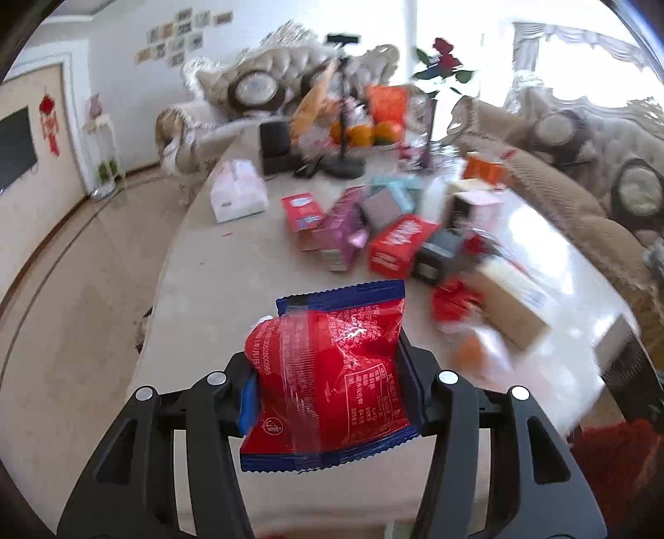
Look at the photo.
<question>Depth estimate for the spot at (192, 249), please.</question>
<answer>about 34.0 centimetres</answer>
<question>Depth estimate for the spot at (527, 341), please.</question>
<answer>about 19.4 centimetres</answer>
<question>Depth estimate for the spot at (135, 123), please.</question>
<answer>about 194.8 centimetres</answer>
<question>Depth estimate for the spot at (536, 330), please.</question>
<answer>about 18.1 centimetres</answer>
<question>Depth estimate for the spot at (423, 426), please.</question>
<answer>about 6.1 centimetres</answer>
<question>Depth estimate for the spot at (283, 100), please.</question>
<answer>about 147.9 centimetres</answer>
